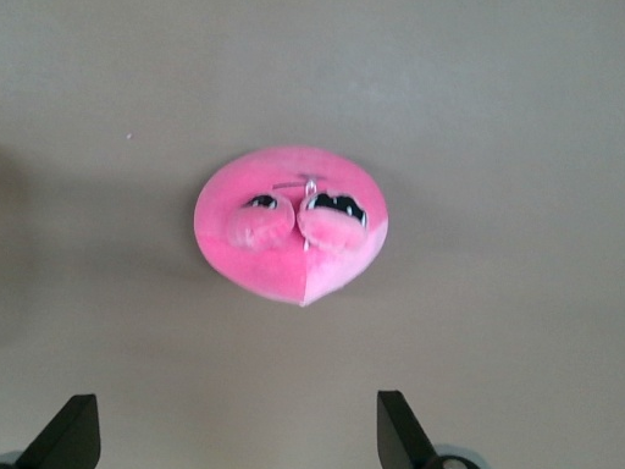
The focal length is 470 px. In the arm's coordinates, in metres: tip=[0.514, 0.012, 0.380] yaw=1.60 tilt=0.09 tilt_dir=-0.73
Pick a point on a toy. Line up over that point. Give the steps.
Toy: pixel (292, 229)
Spot straight below the gripper: (272, 248)
Offset right in the image ≈ 0.017 m
Offset up in the image ≈ 0.022 m
Image right, in the arm's axes = (cos(yaw), sin(yaw)) = (cos(1.60), sin(1.60)) = (-0.029, 1.000)
Image up, in the arm's axes = (-sin(yaw), cos(yaw)) = (-1.000, -0.029)
Move = offset right × image right + offset up × image up = 0.017 × (-0.029, 1.000) + 0.022 × (-1.000, -0.029) = (-0.022, 0.016) m
Target = tip + move = (0.514, 0.012) + (-0.022, 0.016) = (0.492, 0.028) m
Distance to move = √((-0.022)² + 0.016²) = 0.027 m
Already lined up (within 0.02 m)? 0.027 ≥ 0.02, so no
